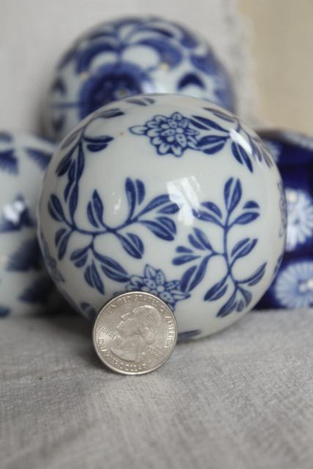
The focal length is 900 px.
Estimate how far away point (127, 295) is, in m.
0.254
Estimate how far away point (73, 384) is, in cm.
24.7
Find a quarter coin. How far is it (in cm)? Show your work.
Position in the image: (135, 333)
Edges: (101, 360), (168, 306)
Apparent span = sqrt((168 - 101)^2 + (360 - 306)^2) = 86 px
Real span ≈ 2.4 cm
Distance = focal length * real span / apparent span = 900 * 2.4 / 86 = 25.1 cm
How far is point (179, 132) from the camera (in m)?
0.261
